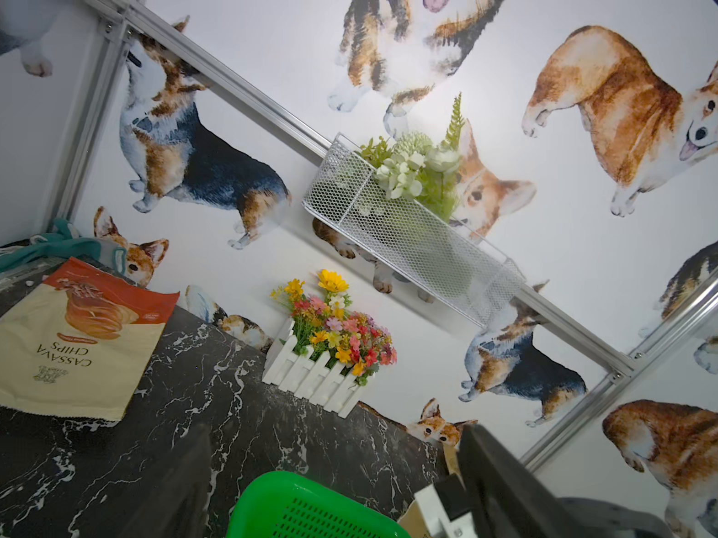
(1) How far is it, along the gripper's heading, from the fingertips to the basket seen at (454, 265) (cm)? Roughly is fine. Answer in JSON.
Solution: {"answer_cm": 38}
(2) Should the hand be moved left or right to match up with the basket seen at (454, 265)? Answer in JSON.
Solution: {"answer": "right"}
